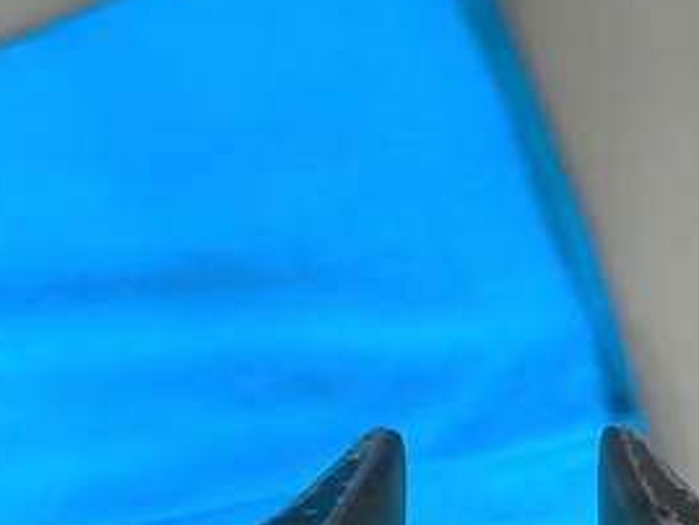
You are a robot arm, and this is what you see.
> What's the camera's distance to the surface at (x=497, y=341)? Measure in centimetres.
~22.5 centimetres.
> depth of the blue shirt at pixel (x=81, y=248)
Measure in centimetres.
~24.4 centimetres.
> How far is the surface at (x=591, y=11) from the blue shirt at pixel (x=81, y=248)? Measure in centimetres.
~12.5 centimetres.
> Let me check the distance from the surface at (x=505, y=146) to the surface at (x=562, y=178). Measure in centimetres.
~1.4 centimetres.
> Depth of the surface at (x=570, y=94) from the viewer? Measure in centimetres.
~20.7 centimetres.
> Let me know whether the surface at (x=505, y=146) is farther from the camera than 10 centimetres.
Yes.
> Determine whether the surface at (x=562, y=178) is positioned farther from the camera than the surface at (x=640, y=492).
Yes.
